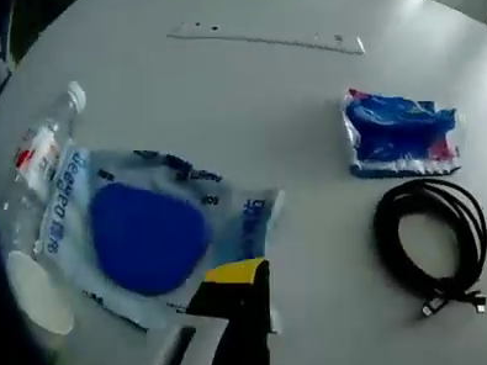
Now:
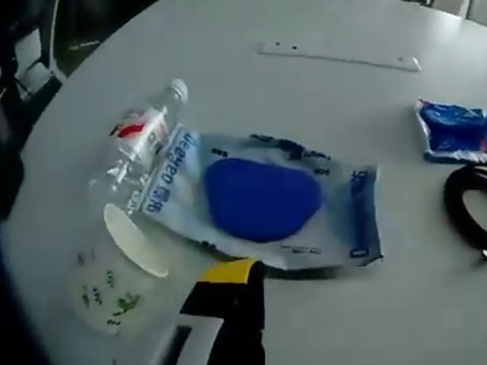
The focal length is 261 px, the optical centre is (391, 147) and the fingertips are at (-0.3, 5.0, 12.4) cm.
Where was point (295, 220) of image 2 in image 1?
[179, 267]
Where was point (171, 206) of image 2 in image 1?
[65, 247]
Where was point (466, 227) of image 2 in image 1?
[401, 269]
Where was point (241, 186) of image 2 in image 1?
[124, 222]
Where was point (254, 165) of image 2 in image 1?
[137, 193]
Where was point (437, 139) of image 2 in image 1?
[367, 146]
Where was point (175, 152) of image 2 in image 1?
[64, 178]
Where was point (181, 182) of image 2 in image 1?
[73, 216]
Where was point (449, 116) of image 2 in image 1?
[387, 113]
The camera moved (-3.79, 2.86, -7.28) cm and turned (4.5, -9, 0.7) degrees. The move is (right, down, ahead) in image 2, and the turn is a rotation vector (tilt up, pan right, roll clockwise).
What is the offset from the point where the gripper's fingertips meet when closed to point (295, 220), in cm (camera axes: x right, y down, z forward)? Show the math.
In image 1: (179, 267)
Lens distortion: too large to triangulate
Depth by eye ~ 19.4 cm
Right of the camera ~ -7.7 cm
Down from the camera ~ 5.8 cm
From the fingertips = (right, down, depth) - fingertips = (-7.7, 5.8, 19.4) - (-0.3, 5.0, 12.4) = (-7.4, 0.8, 7.0) cm
Between the fingers? no
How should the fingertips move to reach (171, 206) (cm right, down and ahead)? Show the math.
In image 1: (65, 247)
Lens distortion: too large to triangulate
Depth by eye ~ 15.7 cm
Right of the camera ~ -18.4 cm
Down from the camera ~ 5.0 cm
From the fingertips = (right, down, depth) - fingertips = (-18.4, 5.0, 15.7) - (-0.3, 5.0, 12.4) = (-18.1, 0.0, 3.3) cm
Between the fingers? no
